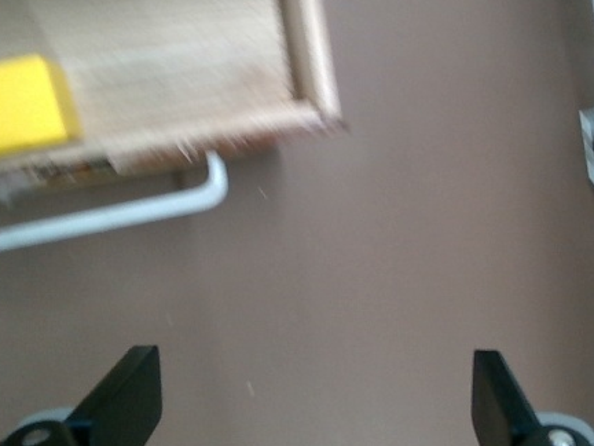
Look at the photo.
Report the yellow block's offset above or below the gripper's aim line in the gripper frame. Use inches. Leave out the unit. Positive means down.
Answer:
-3.2
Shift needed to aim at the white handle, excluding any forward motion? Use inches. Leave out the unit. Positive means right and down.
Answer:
-3.7, -0.7
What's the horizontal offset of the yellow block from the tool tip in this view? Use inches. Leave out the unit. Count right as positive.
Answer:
-7.0
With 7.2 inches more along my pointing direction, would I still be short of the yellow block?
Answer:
no
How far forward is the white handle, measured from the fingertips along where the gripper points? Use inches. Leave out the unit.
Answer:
7.4
